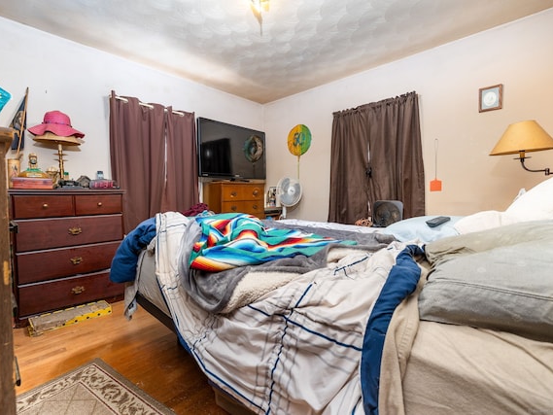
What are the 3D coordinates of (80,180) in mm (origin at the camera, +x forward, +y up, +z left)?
(2372, 245, 1778)

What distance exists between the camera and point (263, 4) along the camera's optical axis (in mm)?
2053

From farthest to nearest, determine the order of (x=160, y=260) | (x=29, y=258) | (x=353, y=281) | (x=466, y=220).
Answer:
(x=29, y=258)
(x=466, y=220)
(x=160, y=260)
(x=353, y=281)

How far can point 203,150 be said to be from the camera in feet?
11.2

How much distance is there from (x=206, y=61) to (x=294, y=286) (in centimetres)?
295

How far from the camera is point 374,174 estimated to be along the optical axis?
3.21m

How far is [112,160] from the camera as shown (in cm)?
274

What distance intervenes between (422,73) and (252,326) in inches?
126

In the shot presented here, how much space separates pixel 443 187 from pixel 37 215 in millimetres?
3643

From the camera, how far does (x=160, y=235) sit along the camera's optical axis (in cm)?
131

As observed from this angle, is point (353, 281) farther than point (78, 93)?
No

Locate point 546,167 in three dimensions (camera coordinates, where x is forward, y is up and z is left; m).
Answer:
(2.32, 0.33, -2.26)

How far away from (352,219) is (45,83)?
347cm

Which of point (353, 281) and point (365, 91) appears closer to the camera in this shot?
point (353, 281)

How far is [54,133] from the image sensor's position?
2.25 meters

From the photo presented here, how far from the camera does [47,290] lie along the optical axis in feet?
6.50

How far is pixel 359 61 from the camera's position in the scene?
3071 millimetres

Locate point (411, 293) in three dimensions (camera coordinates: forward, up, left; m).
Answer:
(0.69, -0.22, -0.34)

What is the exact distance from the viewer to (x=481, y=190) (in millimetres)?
2633

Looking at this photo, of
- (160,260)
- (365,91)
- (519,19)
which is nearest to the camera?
(160,260)

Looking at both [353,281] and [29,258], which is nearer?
[353,281]

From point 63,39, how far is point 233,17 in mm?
1679

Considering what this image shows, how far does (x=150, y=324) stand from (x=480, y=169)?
126 inches
